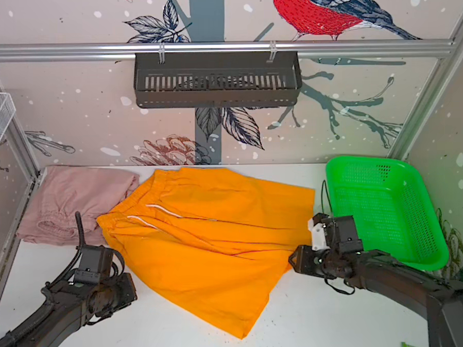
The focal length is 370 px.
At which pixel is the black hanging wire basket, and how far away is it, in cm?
(181, 80), 107.6 cm
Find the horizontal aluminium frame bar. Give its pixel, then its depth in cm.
(145, 51), 91.6 cm
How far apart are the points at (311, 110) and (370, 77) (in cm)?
17.5
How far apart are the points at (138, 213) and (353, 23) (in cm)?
74.7
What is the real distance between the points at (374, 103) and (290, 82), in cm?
32.3
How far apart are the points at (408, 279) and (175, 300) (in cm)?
53.4
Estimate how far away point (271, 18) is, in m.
0.92
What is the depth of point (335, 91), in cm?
107.1
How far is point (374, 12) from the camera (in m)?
0.90
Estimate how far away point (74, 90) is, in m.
1.06
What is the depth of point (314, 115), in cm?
112.6
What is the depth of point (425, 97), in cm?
104.1
